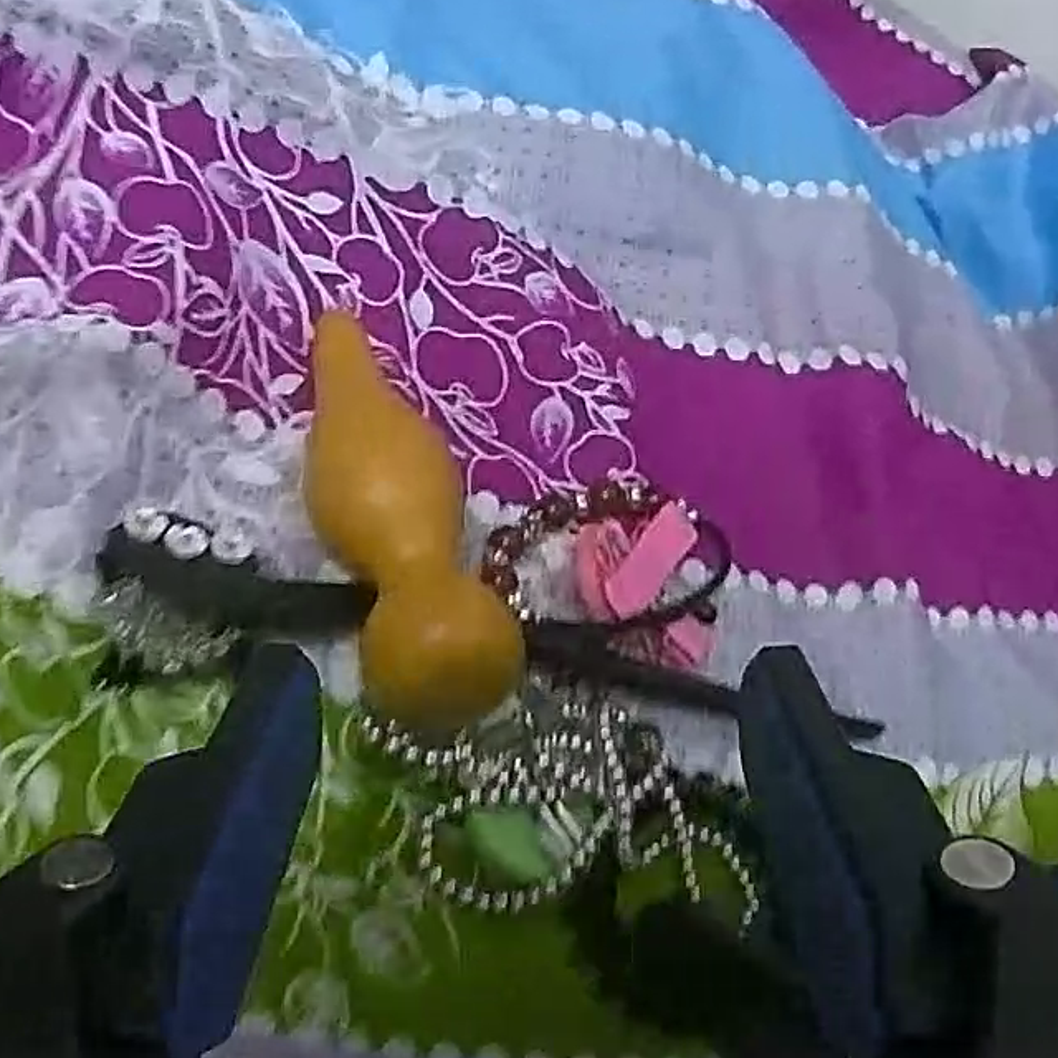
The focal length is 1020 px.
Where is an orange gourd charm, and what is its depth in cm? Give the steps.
Pixel: (384, 488)
Endpoints: (328, 549), (463, 495)
Apparent size = sqrt((463 - 328)^2 + (549 - 495)^2) = 145 px
True size: about 2.6 cm
Distance = focal length * true size / apparent size = 1020 * 2.6 / 145 = 18.3 cm
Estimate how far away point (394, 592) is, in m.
0.17
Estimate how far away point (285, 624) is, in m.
0.17
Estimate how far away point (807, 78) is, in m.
0.30
